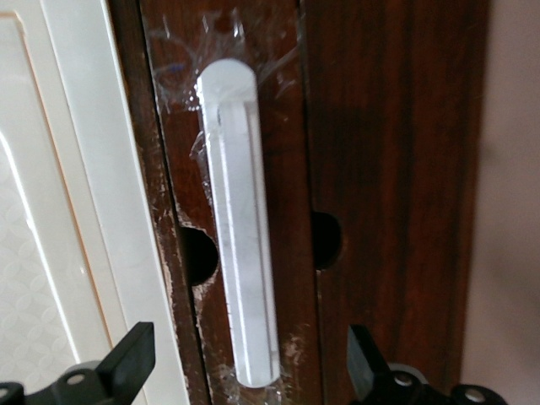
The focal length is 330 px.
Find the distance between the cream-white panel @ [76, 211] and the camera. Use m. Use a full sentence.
By my estimate, the cream-white panel @ [76, 211] is 0.179 meters from the camera.
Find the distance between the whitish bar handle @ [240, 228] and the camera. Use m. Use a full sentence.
By my estimate, the whitish bar handle @ [240, 228] is 0.182 meters from the camera.
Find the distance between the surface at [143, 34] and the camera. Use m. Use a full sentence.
By my estimate, the surface at [143, 34] is 0.157 meters from the camera.
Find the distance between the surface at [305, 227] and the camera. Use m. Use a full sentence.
By my estimate, the surface at [305, 227] is 0.202 meters from the camera.
